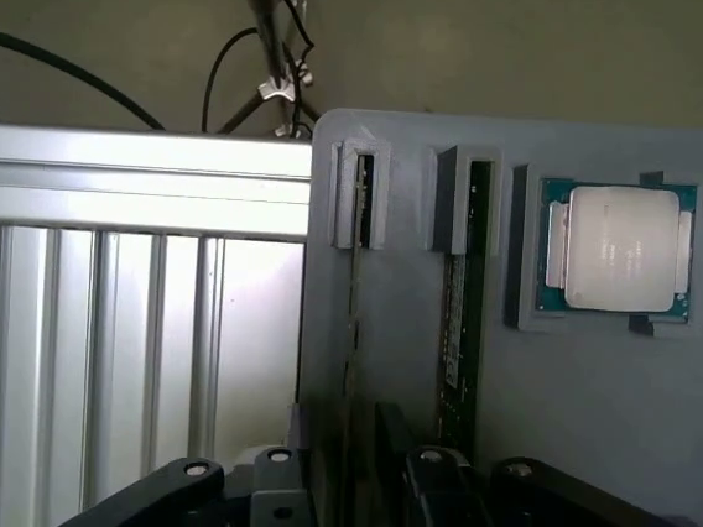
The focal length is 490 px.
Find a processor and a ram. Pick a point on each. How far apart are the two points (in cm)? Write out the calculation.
Processor: pixel (620, 246), depth ≈ 16.3 cm
Ram: pixel (353, 306), depth ≈ 17.4 cm
Gap in the image plane ≈ 9.2 cm
Depth gap = 17.4 − 16.3 = 1.1 cm
Distance = √(gap in the image plane² + depth gap²) = √(9.2² + 1.1²) = 9.3 cm
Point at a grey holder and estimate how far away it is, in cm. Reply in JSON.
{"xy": [407, 328], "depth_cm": 17.7}
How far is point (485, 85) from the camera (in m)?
1.026
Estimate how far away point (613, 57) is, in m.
1.029
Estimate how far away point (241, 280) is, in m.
0.183
